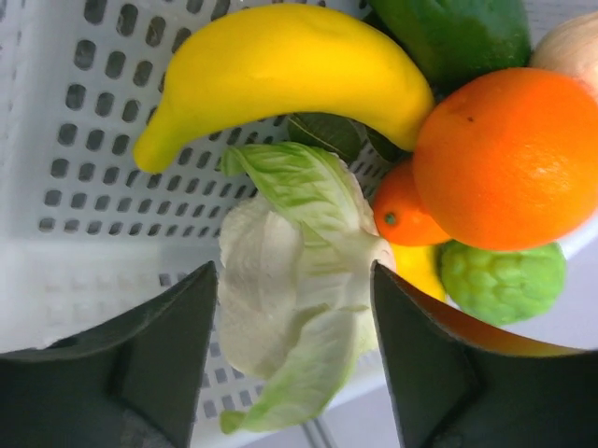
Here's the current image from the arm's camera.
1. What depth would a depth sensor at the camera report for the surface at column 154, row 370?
8.5 cm
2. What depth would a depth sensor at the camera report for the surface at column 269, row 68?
11.9 cm
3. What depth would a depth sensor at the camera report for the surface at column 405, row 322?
10.2 cm
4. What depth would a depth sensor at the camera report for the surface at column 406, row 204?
19.9 cm
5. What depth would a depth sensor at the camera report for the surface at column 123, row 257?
19.0 cm
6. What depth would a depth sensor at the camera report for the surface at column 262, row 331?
15.3 cm
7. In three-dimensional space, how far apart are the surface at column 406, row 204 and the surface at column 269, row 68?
11.2 cm
